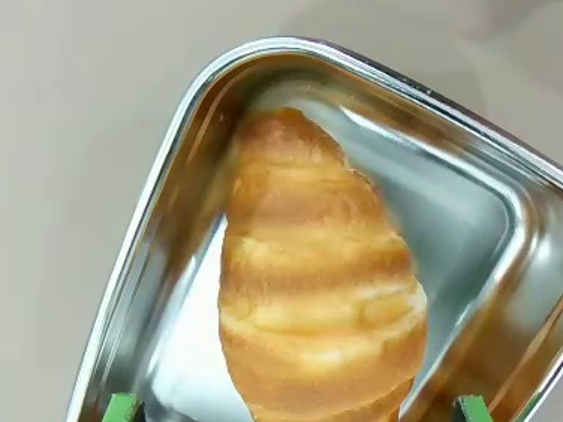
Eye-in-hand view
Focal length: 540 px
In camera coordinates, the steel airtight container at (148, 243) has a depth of 153 mm.
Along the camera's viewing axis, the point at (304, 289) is 154 mm out.
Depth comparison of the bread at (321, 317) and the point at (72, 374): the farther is the point at (72, 374).
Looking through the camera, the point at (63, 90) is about 192 mm away.
